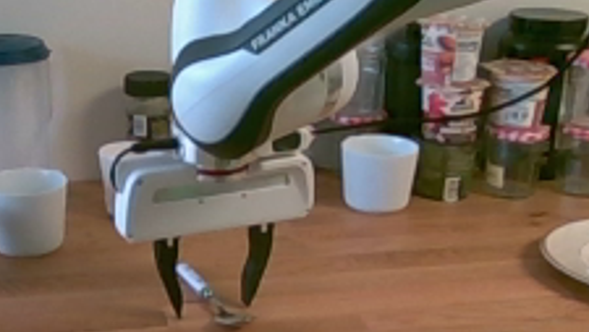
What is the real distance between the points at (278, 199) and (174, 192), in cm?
11.0
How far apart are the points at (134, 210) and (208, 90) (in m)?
0.206
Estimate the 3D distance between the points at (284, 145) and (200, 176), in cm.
8.5
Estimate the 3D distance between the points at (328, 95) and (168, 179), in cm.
18.4
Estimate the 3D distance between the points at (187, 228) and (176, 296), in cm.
8.0
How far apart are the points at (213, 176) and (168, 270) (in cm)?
11.2
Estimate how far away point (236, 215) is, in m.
1.032
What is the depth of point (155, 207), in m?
0.999
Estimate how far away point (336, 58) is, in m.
0.761
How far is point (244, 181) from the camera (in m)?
1.020
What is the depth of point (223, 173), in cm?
99.0
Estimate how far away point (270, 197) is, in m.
1.035
